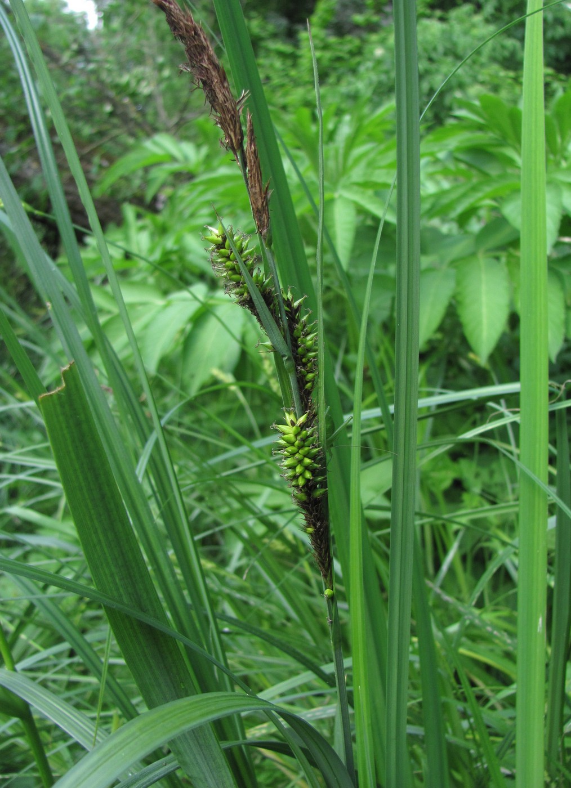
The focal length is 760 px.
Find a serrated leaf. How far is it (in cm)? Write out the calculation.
Position in the image: (482, 303)
Edge pixels: (481, 258), (484, 363)
Size in the image = sqrt((484 - 481)**2 + (363 - 258)**2) = 105 px
Real size ~ 7.6 cm
Distance = focal length * real size / size in the image = 760 * 7.6 / 105 = 55.0 cm
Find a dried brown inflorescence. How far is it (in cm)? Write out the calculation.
Position in the image: (255, 181)
Edge pixels: (248, 112), (265, 240)
Size in the image = sqrt((265 - 248)**2 + (240 - 112)**2) = 129 px
Real size ~ 3.2 cm
Distance = focal length * real size / size in the image = 760 * 3.2 / 129 = 18.9 cm
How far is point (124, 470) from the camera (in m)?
0.25
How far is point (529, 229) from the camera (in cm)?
22.8
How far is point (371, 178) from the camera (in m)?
0.62
